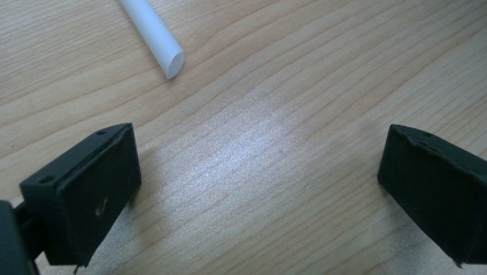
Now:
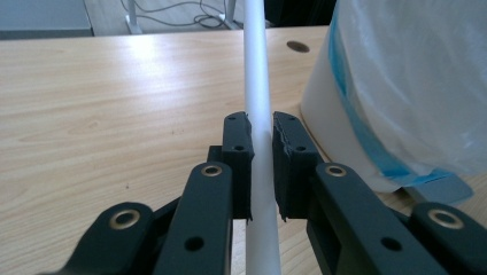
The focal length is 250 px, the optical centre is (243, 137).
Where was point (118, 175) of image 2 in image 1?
out of view
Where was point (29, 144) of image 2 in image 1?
out of view
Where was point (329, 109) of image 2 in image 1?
out of view
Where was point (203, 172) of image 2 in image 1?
on the gripper
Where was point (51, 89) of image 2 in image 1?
out of view
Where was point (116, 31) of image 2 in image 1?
out of view
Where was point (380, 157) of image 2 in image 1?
out of view
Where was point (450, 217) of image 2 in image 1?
on the gripper
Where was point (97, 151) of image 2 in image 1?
out of view
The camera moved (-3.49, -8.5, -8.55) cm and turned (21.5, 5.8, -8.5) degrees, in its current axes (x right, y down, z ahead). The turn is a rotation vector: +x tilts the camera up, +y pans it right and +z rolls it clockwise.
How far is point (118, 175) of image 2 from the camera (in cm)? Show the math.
Match in image 1: out of view, so can't triangulate
Depth by eye ≈ 23.0 cm
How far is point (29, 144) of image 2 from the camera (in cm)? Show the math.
Match in image 1: out of view, so can't triangulate
Depth by eye ≈ 23.5 cm
